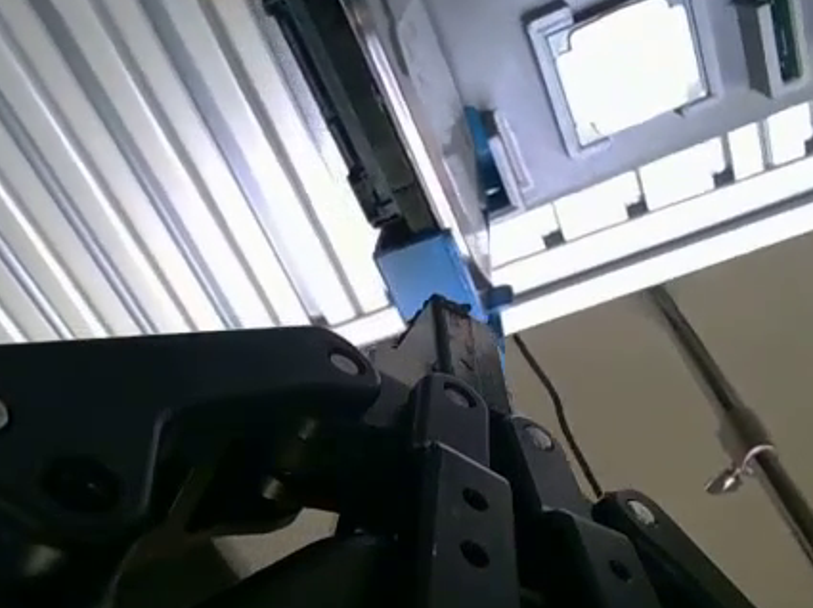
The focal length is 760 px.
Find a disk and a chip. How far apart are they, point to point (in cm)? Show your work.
Disk: at (362, 98), depth ~ 17.1 cm
Chip: at (632, 62), depth ~ 29.3 cm
Difference across the image ~ 11.1 cm
Depth difference = 29.3 - 17.1 = 12.2 cm
Distance = sqrt(difference across the image**2 + depth difference**2) = sqrt(11.1**2 + 12.2**2) = 16.5 cm
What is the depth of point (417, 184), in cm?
18.1
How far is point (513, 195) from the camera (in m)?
0.326
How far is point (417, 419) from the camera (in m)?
0.112
